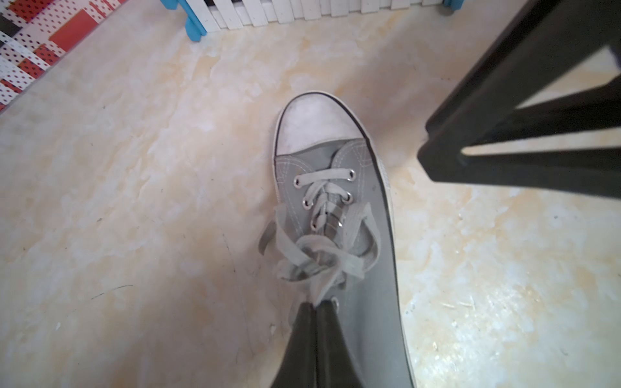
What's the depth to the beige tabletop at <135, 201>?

0.231 m.

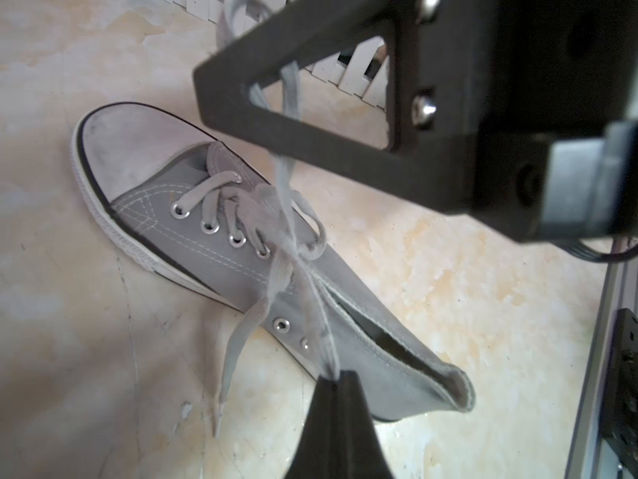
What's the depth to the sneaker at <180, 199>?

0.146 m.

